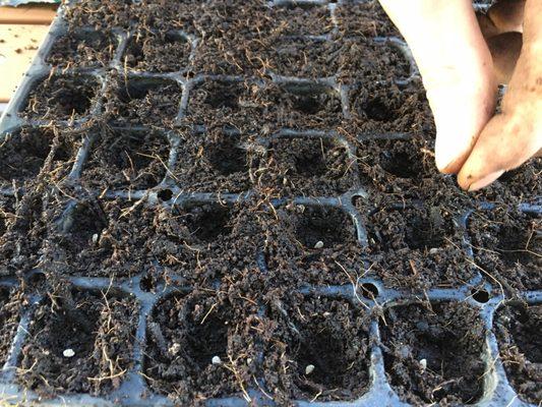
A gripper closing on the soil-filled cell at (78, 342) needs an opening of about 3.6 cm.
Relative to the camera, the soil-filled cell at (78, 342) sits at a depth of 25.9 cm.
